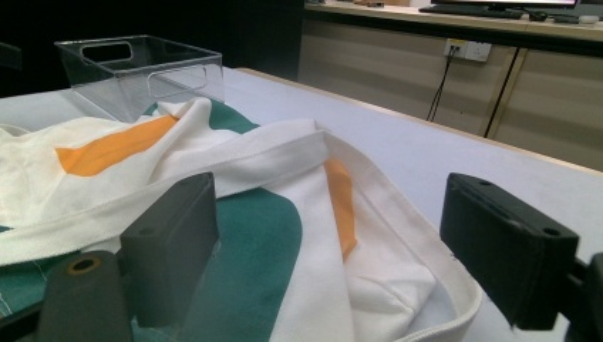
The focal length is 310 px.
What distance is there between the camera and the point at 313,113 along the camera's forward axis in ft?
1.572

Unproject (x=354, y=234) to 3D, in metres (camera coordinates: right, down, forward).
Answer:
(0.042, 0.049, 0.239)

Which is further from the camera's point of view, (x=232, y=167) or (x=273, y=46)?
(x=273, y=46)

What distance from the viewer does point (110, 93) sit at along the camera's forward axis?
41.1cm

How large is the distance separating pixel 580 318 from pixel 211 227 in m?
0.088

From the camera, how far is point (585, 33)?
2.920ft

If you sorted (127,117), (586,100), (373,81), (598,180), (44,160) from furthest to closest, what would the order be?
1. (373,81)
2. (586,100)
3. (127,117)
4. (598,180)
5. (44,160)

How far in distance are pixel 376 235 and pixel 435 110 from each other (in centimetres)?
143.6

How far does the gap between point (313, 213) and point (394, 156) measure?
202 mm

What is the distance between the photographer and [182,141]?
255mm

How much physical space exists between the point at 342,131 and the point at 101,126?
28.6cm

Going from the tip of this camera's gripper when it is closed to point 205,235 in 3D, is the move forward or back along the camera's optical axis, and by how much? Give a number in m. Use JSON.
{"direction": "back", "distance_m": 0.025}

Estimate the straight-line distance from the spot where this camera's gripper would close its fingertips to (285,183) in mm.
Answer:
108

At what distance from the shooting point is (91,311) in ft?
0.163

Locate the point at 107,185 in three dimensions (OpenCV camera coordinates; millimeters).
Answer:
(-133, 11, 211)

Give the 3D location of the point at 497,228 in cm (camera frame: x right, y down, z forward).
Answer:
(4.8, 1.4, 7.5)

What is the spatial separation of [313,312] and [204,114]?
205 mm

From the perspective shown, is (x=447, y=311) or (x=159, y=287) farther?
(x=447, y=311)

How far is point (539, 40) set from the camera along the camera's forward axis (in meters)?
0.982

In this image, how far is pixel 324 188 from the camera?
22.2 centimetres

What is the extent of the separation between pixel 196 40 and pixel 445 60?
1056 millimetres

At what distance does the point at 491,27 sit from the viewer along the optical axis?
1.032 metres

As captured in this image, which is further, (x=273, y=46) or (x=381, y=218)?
(x=273, y=46)

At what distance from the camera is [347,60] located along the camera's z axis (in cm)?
165.0

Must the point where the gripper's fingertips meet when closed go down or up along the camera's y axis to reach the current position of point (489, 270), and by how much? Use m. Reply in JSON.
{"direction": "down", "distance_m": 0.019}

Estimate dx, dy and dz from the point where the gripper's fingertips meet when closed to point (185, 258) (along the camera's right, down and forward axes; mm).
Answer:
(-37, 15, -38)

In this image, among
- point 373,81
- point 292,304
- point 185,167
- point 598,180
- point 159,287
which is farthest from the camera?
point 373,81
